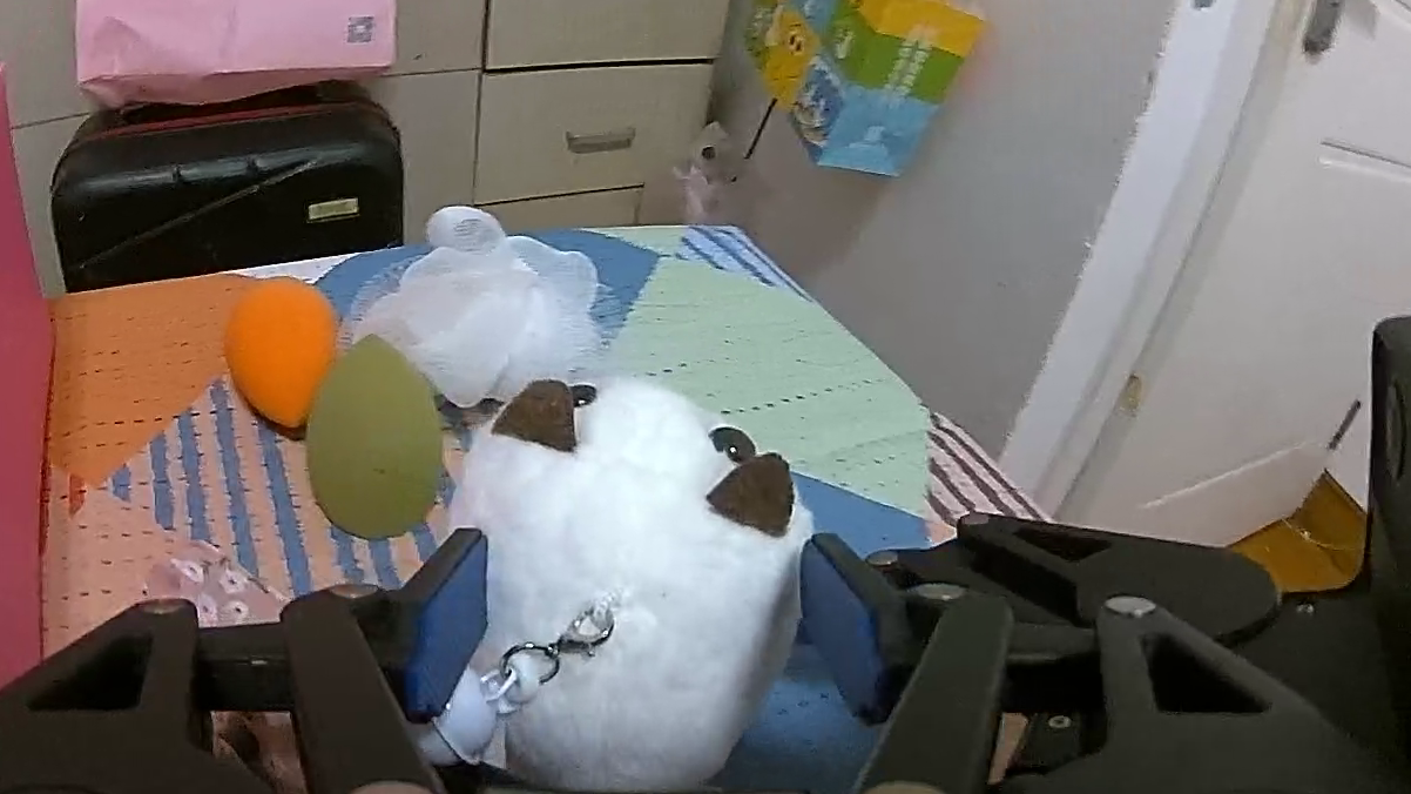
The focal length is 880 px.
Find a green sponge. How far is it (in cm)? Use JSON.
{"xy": [375, 449], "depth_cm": 23.1}
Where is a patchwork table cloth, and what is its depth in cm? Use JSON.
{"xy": [750, 349], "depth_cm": 34.6}
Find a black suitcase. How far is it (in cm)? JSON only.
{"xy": [228, 196], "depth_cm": 72.9}
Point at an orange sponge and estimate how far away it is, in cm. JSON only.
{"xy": [281, 349], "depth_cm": 25.8}
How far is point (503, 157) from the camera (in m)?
1.11
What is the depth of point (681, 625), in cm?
13.9
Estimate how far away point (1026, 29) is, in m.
0.70
